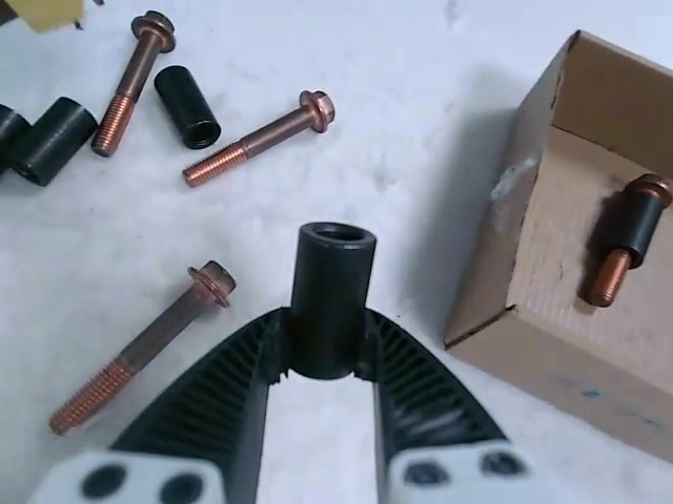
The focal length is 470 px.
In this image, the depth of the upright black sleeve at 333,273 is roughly 11 centimeters.
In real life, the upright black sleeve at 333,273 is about 4 centimeters long.
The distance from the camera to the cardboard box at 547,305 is 20 centimeters.
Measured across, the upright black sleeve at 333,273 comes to 2 centimeters.
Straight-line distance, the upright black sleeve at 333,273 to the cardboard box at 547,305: 13 centimeters.
